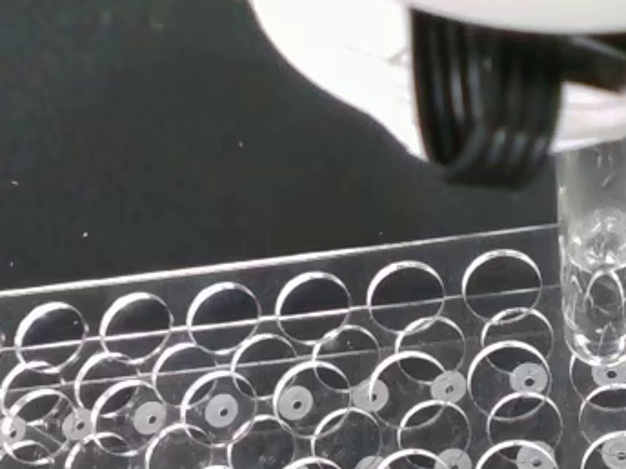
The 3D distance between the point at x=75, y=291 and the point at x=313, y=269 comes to 83 millimetres.
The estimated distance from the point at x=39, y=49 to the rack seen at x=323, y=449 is 206 millimetres.
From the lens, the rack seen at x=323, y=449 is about 328 millimetres away.
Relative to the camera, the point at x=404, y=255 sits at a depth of 348 millimetres.
